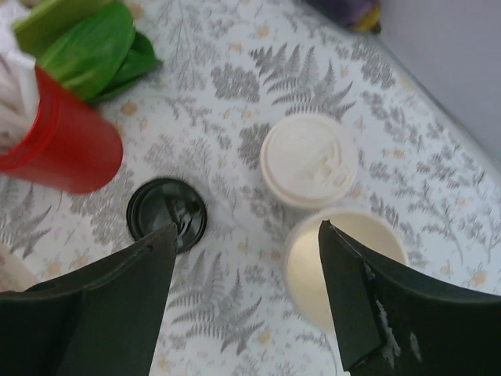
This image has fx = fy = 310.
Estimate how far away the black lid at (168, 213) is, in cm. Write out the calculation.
True size ≈ 9.4 cm
Opposite edges: (129, 201), (206, 225)
Size in the image = √((206 - 129)² + (225 - 201)²) = 81 px
Distance = focal length · true size / size in the image = 310 · 9.4 / 81 = 36.0 cm
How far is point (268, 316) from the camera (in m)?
0.362
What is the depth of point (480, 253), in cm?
37.1
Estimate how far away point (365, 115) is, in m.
0.400
